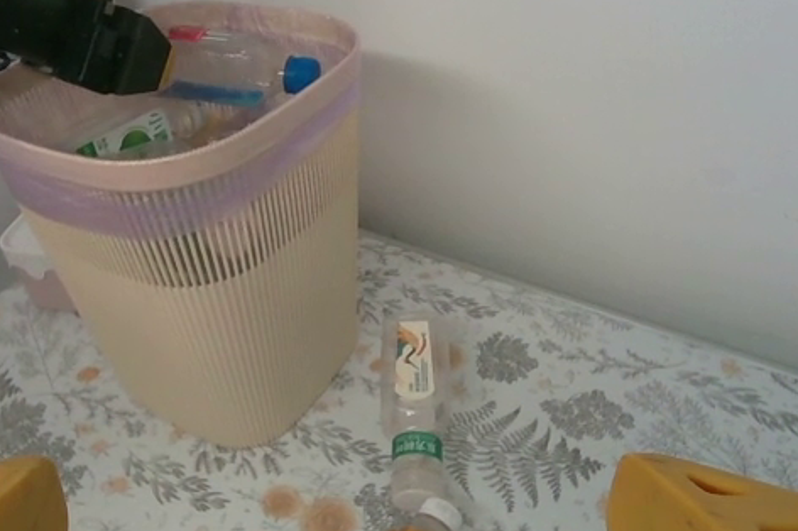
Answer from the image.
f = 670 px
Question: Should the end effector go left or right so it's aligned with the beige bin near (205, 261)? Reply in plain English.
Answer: The lateral correction needed for the beige bin near (205, 261) is to the left.

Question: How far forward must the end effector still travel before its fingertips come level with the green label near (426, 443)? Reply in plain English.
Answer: In the pointing direction, the distance still to close between the jaws and the green label near (426, 443) is 0.324 m.

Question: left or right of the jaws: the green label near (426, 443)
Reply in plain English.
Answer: To center on the green label near (426, 443), the arm must translate right.

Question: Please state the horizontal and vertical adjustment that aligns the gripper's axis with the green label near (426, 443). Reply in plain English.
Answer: In the end effector's frame, pointing the fingers straight at the green label near (426, 443) calls for a shift of 0.072 m to the right and 0.290 m down.

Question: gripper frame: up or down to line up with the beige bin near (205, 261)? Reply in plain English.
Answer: In the gripper's frame, the vertical direction toward the beige bin near (205, 261) is down.

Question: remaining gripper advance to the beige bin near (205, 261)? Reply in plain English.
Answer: The approach-axis offset between the TCP and the beige bin near (205, 261) is 0.312 m.

